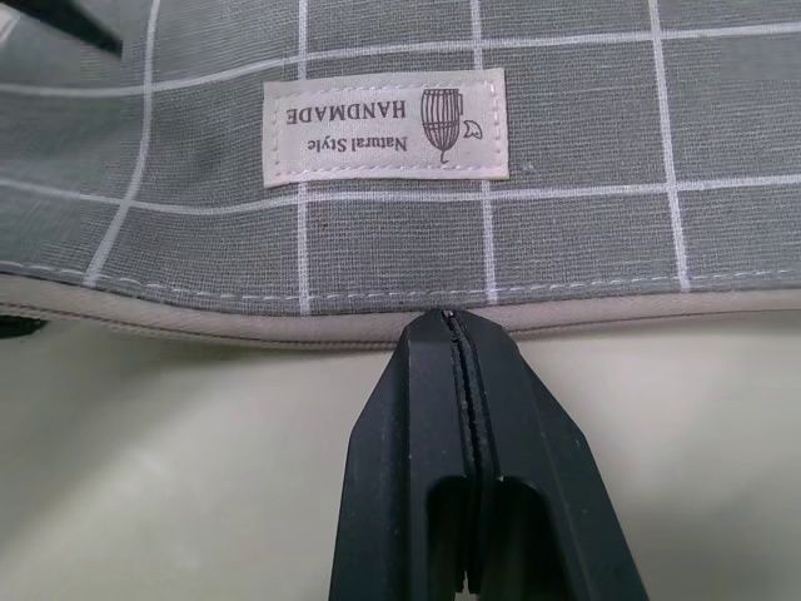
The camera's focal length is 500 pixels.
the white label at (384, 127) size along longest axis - 0.052 m
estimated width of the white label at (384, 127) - 0.022 m
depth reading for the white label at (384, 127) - 0.102 m
